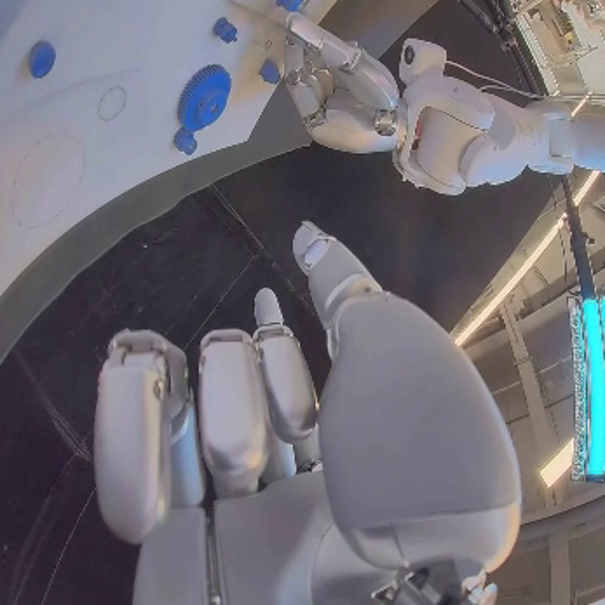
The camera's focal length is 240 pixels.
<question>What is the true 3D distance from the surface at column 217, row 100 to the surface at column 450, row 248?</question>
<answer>1204 mm</answer>
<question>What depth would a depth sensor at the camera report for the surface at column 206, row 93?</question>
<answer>193 mm</answer>
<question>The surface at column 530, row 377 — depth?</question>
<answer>1553 mm</answer>
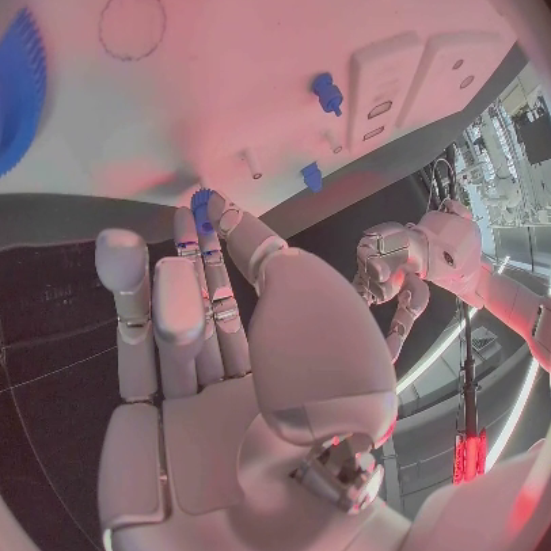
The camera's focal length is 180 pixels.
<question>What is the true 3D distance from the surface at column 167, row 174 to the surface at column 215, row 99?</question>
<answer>59 mm</answer>
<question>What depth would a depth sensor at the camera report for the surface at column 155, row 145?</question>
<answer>81 mm</answer>
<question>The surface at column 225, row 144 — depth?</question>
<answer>113 mm</answer>
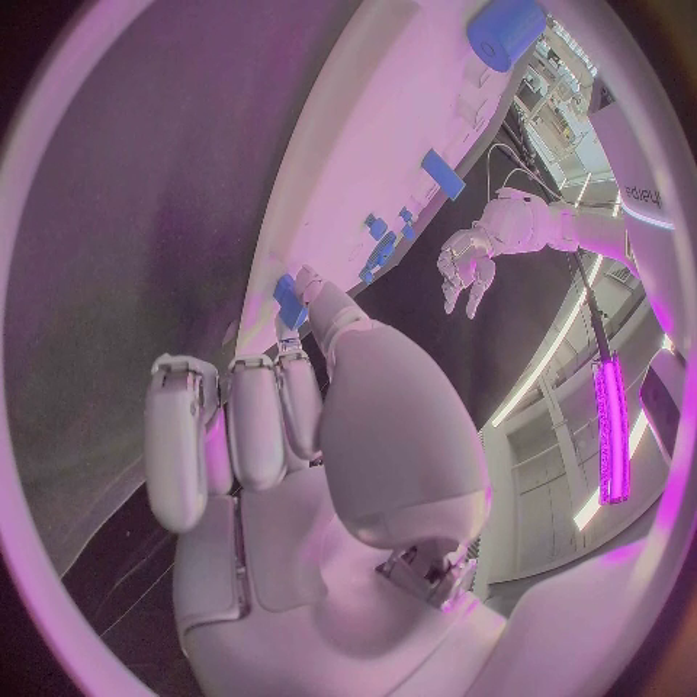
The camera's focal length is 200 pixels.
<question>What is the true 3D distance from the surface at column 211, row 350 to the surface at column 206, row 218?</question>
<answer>83 mm</answer>
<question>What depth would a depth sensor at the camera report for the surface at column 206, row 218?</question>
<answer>50 mm</answer>
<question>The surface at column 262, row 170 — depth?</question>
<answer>54 mm</answer>
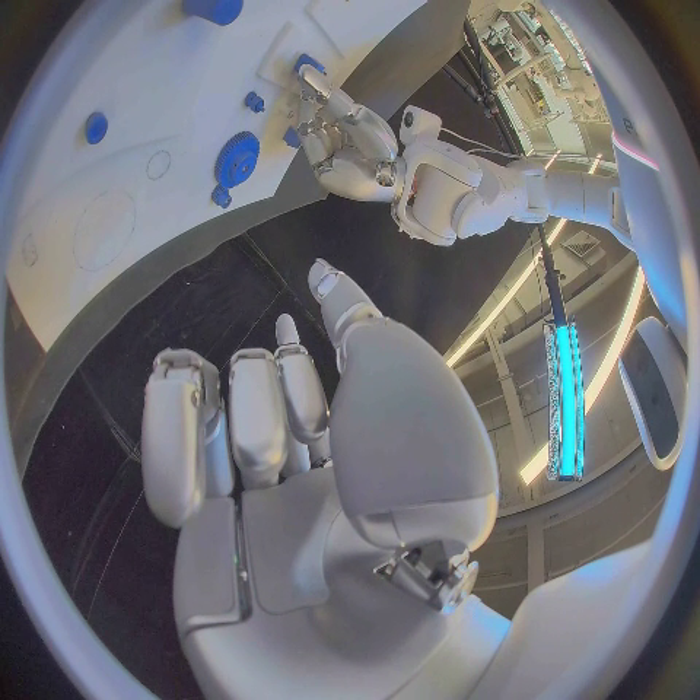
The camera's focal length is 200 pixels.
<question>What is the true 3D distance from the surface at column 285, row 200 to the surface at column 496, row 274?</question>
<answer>1399 mm</answer>
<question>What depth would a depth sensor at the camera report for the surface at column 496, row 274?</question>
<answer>1103 mm</answer>
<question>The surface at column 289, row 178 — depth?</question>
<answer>345 mm</answer>
